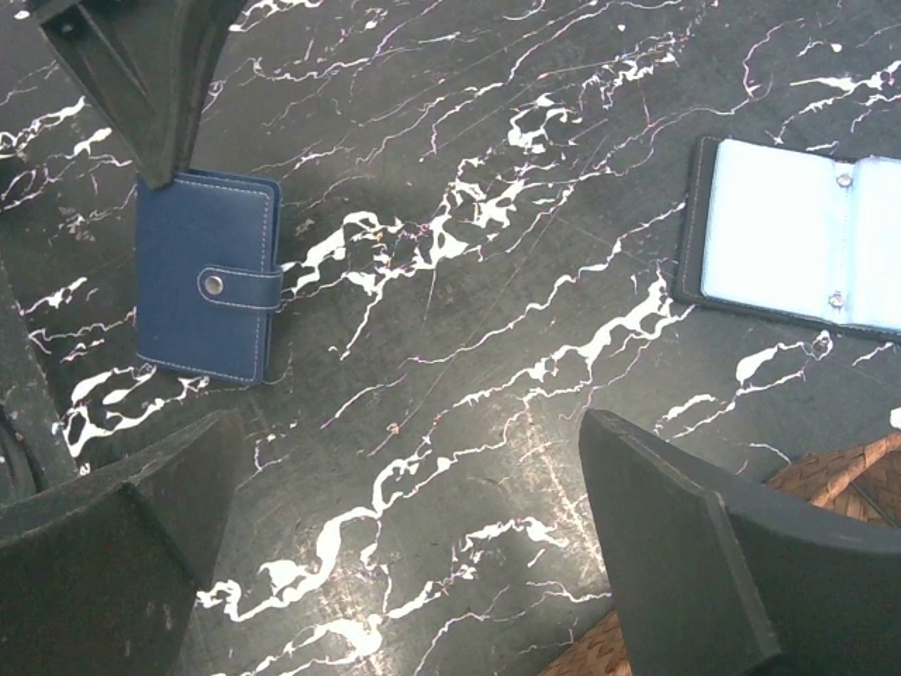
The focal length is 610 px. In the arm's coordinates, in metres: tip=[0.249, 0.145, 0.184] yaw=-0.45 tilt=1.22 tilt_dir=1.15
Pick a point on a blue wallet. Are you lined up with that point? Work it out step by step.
Blue wallet: pixel (207, 233)
Spot straight below the gripper: (432, 493)
Gap right in the image ~ -0.101 m
Gap up in the image ~ 0.117 m
Image right, in the arm's axes = (cos(yaw), sin(yaw)) = (cos(-0.45), sin(-0.45)) = (0.900, -0.435)
Image up, in the arm's axes = (-sin(yaw), cos(yaw)) = (0.435, 0.900)
Move = gap right * image right + gap up * image up = -0.101 * (0.900, -0.435) + 0.117 * (0.435, 0.900) = (-0.040, 0.149) m
Goal = tip + move = (0.249, 0.145) + (-0.040, 0.149) = (0.209, 0.294) m
Length of the move = sqrt((-0.040)**2 + 0.149**2) = 0.154 m
Lined up (within 0.02 m)? 0.154 >= 0.02, so no
